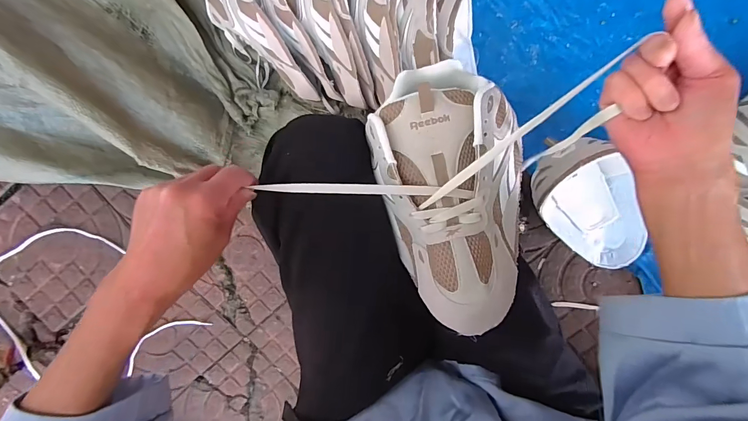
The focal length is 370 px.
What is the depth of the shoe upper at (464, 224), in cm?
33.2
